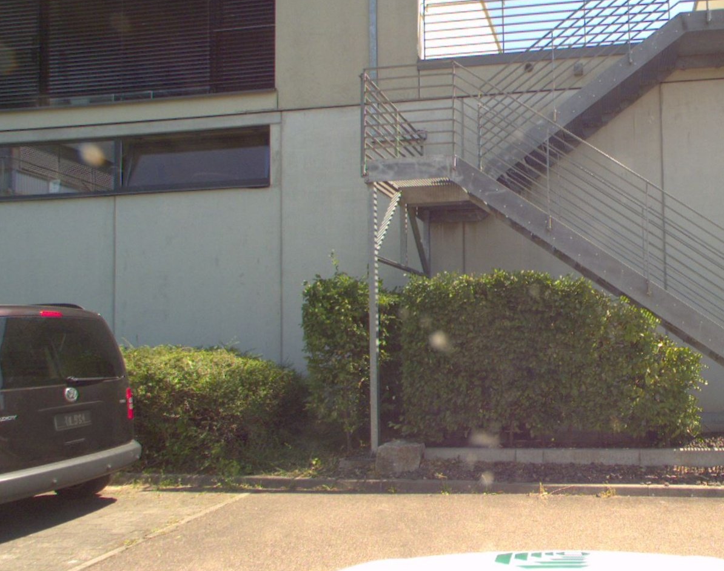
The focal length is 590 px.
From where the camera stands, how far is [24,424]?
213 inches

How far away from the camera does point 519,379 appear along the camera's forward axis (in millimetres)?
5966

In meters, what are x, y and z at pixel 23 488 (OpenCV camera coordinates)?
(-2.43, 1.55, 5.31)

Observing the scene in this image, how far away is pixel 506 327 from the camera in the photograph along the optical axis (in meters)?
6.07

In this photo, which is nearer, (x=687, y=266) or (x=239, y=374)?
(x=687, y=266)

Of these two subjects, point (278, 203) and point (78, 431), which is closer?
point (78, 431)

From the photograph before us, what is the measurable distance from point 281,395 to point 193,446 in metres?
1.14

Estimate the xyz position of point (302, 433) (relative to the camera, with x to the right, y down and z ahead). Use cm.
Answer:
(-68, 189, 800)

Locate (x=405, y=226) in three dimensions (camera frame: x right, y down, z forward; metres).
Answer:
(0.63, -0.76, 7.80)

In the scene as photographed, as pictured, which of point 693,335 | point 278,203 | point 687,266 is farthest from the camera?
point 278,203

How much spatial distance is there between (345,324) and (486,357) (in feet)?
5.44

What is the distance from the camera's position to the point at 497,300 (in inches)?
238

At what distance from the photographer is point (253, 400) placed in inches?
284

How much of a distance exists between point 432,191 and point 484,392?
9.18ft

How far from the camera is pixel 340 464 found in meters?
6.51

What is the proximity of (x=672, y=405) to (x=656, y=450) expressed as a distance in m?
0.48

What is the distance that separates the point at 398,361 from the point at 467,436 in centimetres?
124

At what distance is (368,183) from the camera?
271 inches

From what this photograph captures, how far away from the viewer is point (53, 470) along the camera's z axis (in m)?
5.52

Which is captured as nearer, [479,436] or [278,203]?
[479,436]

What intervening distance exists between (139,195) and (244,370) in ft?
15.2

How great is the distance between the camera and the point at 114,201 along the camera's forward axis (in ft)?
36.5

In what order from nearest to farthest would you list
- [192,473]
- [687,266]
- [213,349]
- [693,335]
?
1. [693,335]
2. [687,266]
3. [192,473]
4. [213,349]
